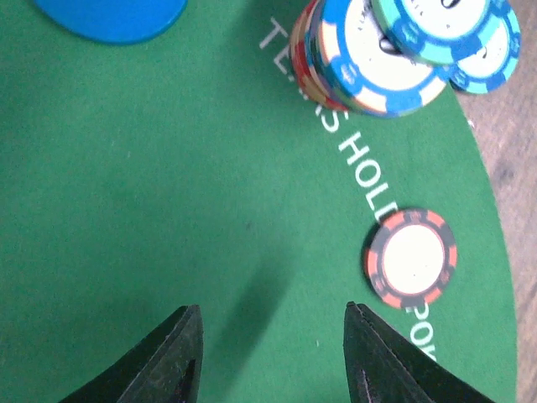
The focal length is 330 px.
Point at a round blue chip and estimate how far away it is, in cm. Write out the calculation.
Position in the image: (480, 73)
Endpoints: (466, 91), (519, 25)
Size in pixels = √((519 - 466)² + (91 - 25)²) = 85 px
Physical size ≈ 3.6 cm
Depth = focal length × physical size / size in pixels = 330 × 3.6 / 85 = 14.0 cm
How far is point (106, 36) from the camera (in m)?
0.096
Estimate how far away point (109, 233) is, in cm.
10.5
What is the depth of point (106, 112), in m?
0.102
